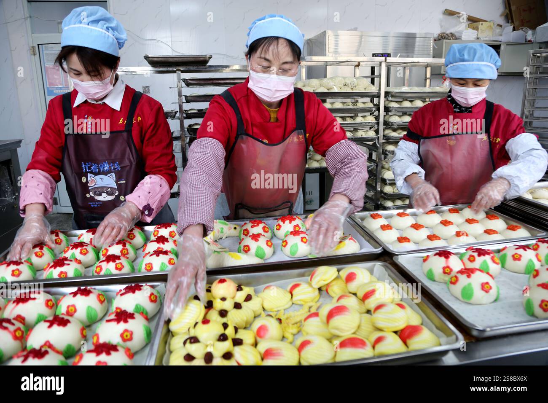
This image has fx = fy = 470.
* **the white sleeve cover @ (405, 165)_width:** 13 centimetres
